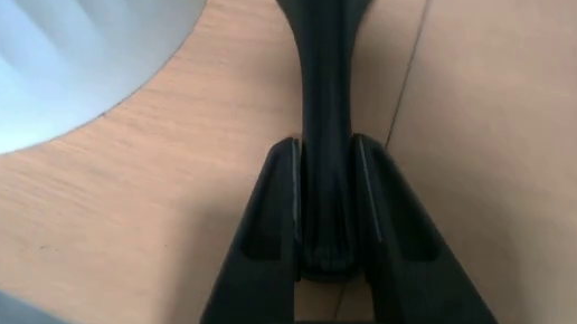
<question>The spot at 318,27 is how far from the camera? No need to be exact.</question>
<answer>0.14 m</answer>
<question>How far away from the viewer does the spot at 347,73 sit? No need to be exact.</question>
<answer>0.14 m</answer>
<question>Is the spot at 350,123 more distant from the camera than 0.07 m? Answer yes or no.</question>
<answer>yes</answer>
